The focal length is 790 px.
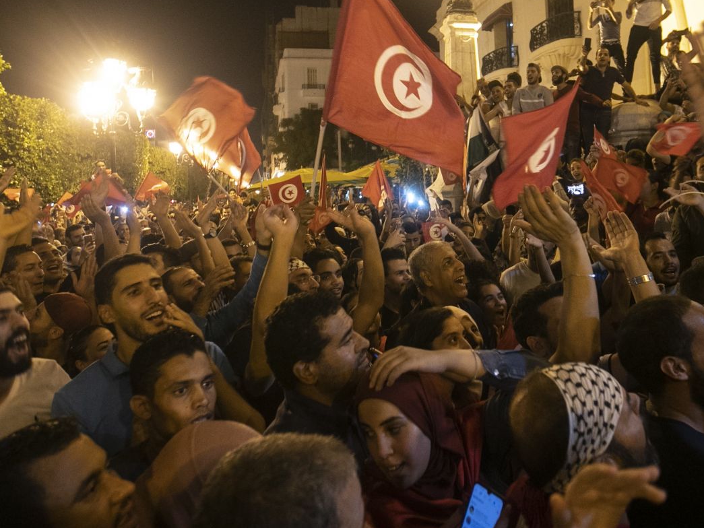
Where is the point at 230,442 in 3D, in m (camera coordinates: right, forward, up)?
(-0.38, 2.56, -0.57)

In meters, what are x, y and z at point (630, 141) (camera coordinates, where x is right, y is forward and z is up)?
(3.84, 10.57, 1.70)

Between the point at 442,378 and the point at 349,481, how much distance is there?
1.13 meters

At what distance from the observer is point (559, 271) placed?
6861 mm

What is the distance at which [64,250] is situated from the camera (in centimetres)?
1154

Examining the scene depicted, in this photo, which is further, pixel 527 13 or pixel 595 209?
pixel 527 13

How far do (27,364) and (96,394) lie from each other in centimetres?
38

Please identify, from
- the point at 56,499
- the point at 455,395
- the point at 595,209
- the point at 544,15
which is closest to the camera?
the point at 56,499

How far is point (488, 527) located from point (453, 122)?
12.6 feet

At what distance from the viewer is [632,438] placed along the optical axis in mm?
2135

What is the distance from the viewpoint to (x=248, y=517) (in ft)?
5.44

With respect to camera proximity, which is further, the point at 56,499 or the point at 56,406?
the point at 56,406

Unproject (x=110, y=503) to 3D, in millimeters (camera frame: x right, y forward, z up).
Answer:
(-679, 2300, -678)

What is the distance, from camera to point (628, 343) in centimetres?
265

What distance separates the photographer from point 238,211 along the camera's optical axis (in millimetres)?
7903

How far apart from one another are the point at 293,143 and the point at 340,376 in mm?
58898

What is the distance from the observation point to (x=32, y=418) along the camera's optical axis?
3541 millimetres

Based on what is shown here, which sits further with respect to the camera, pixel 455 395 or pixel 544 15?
pixel 544 15

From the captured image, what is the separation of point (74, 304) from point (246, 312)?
113 cm

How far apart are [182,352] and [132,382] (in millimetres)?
236

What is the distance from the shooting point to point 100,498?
2288mm

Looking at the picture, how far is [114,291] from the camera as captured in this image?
4.08 m

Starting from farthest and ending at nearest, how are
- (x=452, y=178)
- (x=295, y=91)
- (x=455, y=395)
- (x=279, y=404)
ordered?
(x=295, y=91), (x=452, y=178), (x=279, y=404), (x=455, y=395)
